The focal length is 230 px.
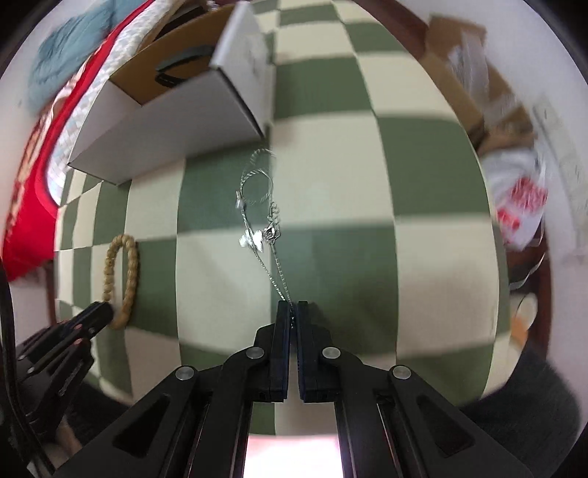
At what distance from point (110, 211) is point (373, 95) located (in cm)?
27.1

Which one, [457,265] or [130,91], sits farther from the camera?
[130,91]

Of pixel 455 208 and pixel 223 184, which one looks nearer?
pixel 455 208

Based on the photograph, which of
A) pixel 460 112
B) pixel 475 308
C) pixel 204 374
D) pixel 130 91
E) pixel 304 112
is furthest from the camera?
pixel 460 112

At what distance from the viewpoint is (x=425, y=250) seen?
0.377 ft

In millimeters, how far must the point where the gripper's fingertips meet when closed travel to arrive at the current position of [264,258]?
36

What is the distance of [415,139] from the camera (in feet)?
0.402

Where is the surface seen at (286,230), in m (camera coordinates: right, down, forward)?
(-0.004, -0.011, 0.135)

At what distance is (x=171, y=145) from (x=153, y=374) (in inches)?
7.46

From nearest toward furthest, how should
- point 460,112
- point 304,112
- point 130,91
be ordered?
point 304,112 < point 130,91 < point 460,112

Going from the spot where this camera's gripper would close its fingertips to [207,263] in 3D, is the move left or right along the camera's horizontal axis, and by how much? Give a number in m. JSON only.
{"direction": "left", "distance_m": 0.058}

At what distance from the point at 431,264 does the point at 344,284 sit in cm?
5.3

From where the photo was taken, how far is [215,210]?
14.8cm

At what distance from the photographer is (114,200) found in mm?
181

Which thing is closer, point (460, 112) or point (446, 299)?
point (446, 299)

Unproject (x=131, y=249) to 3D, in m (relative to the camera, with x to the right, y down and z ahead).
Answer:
(-0.137, 0.000, 0.157)

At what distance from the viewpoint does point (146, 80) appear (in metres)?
0.159

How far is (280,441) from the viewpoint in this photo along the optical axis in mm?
116

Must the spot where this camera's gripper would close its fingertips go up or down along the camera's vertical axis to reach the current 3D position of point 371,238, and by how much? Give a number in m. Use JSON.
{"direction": "up", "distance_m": 0.043}

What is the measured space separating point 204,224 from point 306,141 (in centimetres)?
8.9

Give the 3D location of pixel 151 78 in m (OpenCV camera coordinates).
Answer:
(-0.156, -0.189, 0.159)

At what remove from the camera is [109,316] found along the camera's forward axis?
14.4cm

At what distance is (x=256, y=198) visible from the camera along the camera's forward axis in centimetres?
14.2

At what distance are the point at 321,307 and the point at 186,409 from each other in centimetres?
9.1

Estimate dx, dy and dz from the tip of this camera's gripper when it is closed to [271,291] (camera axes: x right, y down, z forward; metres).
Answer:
(-0.014, -0.012, 0.003)

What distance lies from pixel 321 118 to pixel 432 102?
0.092m

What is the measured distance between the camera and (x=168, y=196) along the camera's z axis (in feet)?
0.525
